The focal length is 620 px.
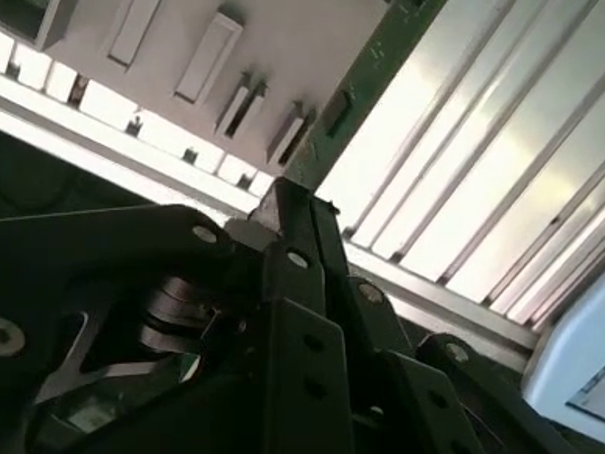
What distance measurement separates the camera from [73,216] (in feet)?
0.33

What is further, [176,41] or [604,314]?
[604,314]

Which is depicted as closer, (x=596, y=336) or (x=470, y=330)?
(x=596, y=336)

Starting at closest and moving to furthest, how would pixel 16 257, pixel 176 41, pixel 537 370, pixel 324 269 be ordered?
pixel 16 257, pixel 324 269, pixel 176 41, pixel 537 370

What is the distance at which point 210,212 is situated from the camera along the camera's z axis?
0.42 metres

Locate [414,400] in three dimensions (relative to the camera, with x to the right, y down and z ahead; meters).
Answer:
(0.017, 0.026, 0.094)

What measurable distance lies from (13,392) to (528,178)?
15.48 inches

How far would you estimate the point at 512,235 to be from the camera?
1.422 feet

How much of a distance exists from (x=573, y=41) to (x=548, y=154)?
0.230 feet

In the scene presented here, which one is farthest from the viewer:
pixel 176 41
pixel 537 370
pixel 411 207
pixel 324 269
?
pixel 537 370

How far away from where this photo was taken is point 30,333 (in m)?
0.07

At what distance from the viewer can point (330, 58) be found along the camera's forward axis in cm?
36.4

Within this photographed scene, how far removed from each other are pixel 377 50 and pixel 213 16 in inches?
7.99

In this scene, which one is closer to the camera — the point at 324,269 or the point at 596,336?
the point at 324,269

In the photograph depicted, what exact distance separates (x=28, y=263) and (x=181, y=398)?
29 millimetres

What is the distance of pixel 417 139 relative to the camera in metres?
0.40

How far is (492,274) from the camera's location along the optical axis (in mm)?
447

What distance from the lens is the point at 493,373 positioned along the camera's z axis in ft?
0.41

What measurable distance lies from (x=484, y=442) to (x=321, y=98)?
0.29m

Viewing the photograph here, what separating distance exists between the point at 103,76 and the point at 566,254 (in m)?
0.33

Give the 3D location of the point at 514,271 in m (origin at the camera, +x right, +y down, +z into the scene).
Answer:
(0.150, 0.032, 0.450)

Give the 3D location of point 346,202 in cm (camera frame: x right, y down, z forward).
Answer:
(2.9, -1.6, 41.9)

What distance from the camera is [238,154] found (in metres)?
0.39
